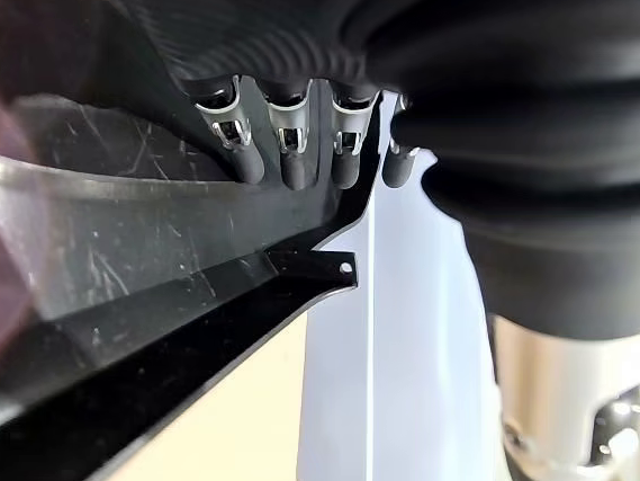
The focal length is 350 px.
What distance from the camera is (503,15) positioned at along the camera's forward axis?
4.5 cm

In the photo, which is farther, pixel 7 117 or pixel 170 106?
pixel 170 106

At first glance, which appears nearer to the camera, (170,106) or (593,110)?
(593,110)

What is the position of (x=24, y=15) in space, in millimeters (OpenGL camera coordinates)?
(-84, 64, -101)

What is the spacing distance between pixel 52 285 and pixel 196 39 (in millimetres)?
86

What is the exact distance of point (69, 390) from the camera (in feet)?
0.336

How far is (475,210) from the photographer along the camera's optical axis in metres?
0.063

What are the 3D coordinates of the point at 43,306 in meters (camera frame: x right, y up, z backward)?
(-0.084, -0.020, -0.105)

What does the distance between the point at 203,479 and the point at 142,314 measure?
0.062 meters

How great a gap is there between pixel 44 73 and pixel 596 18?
13.5cm

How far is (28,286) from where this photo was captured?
0.102 metres

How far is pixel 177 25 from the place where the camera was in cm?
7.2

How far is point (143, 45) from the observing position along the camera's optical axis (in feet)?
0.444

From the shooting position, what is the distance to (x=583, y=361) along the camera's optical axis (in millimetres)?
65

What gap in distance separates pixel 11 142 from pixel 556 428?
0.519 feet

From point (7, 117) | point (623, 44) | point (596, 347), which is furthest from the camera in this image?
point (7, 117)

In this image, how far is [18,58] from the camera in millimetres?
101

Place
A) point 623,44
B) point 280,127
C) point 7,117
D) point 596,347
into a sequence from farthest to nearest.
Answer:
1. point 280,127
2. point 7,117
3. point 596,347
4. point 623,44

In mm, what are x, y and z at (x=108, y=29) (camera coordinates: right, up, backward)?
(-73, 72, -124)

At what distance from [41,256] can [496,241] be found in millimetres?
123

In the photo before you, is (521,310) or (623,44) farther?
(521,310)

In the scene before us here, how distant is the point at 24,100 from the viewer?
104 mm
